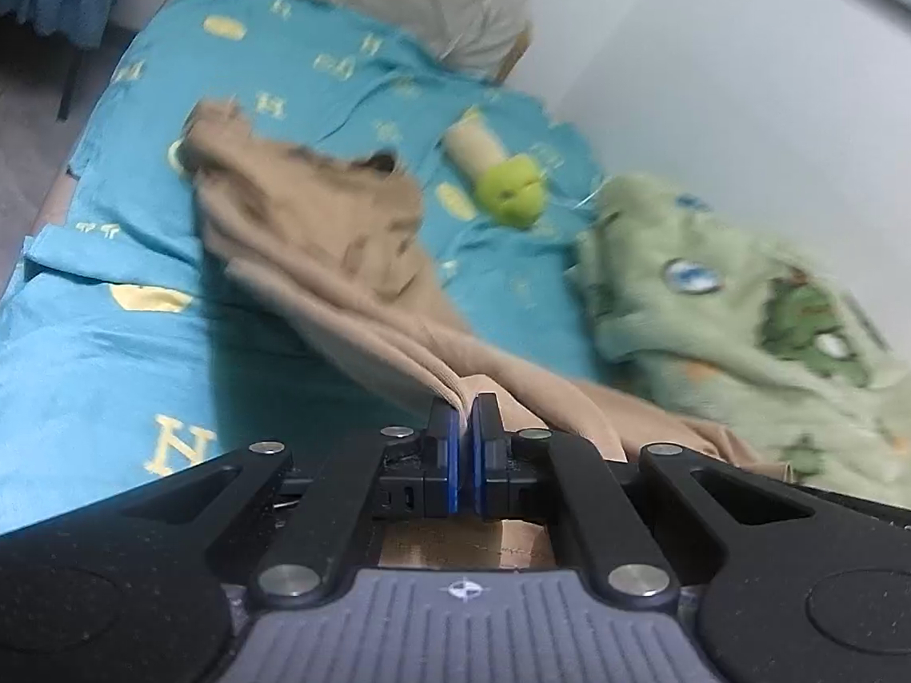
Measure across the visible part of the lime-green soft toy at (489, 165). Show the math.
Actual span ≈ 19.9 cm
Edge pixels: (451, 127), (539, 215)
Apparent span = √((539 - 451)² + (215 - 127)²) = 124 px
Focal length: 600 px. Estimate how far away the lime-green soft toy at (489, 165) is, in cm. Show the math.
Distance = focal length · actual span / apparent span = 600 · 19.9 / 124 = 96.3 cm
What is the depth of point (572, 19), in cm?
154.7
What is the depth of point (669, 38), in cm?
140.0
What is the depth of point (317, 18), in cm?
107.2
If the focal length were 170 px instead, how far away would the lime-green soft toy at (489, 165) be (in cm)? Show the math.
Distance = focal length · actual span / apparent span = 170 · 19.9 / 124 = 27.3 cm
